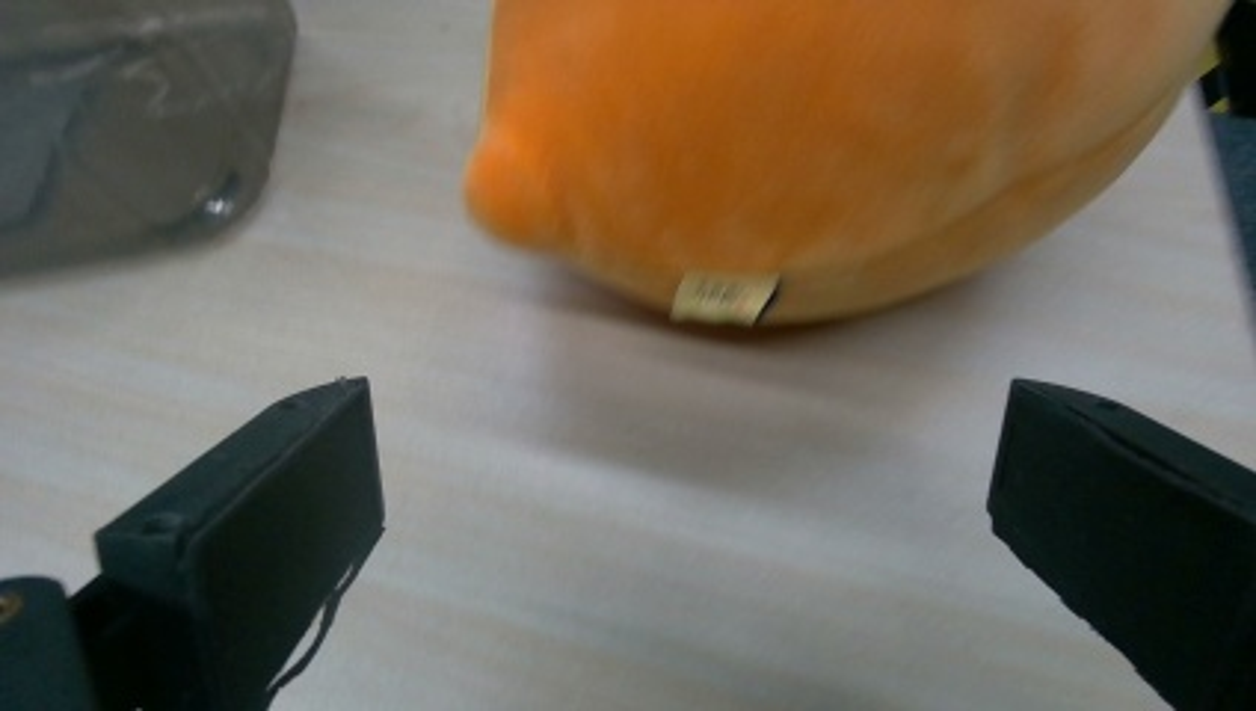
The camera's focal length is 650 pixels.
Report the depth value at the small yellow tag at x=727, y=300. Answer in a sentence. It's about 12.0 cm away.
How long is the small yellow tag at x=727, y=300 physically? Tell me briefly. close to 1.8 cm
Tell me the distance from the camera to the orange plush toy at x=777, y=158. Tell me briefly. Roughly 10.6 cm from the viewpoint.
